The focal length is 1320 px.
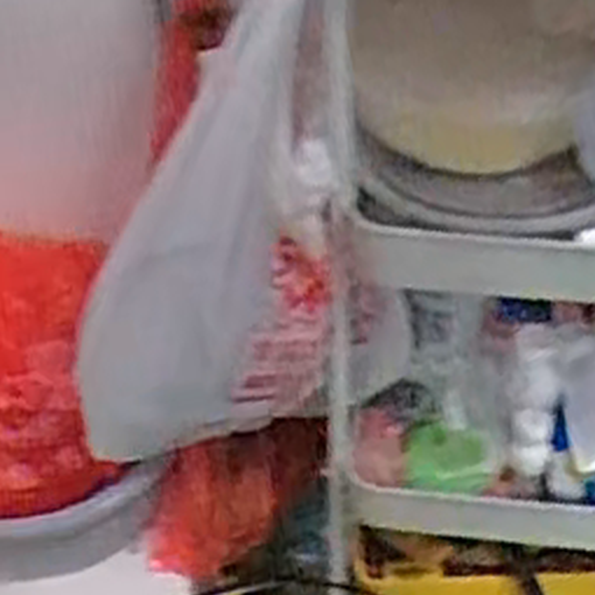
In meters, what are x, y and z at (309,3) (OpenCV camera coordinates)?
(0.008, -0.209, 0.981)

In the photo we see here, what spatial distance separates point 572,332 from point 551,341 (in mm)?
23

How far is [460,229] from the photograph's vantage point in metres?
0.974

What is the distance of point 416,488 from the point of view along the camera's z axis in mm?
1204

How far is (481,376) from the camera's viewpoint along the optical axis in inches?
47.97

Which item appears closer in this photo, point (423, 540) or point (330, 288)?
point (330, 288)

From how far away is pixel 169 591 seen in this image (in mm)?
1274

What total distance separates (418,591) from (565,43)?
55.5cm

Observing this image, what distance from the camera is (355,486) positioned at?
119.0 centimetres

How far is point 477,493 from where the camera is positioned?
1.188 m

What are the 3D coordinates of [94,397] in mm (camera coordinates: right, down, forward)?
(-168, 83, 1091)

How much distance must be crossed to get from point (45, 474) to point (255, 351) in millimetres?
312

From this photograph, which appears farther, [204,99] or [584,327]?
[584,327]

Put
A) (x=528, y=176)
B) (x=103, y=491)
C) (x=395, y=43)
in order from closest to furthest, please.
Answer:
(x=395, y=43) → (x=528, y=176) → (x=103, y=491)

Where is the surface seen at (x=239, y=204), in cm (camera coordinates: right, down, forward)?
(-4.5, -7.1, 103.5)

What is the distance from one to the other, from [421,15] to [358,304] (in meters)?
0.268

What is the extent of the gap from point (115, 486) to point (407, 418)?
0.931 feet

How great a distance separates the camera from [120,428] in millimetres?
1119

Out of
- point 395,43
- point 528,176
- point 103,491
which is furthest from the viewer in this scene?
point 103,491

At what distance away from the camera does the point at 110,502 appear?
1197 millimetres

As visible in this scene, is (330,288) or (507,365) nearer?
(330,288)

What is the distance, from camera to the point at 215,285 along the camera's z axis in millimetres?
1038

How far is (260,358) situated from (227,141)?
0.175 meters
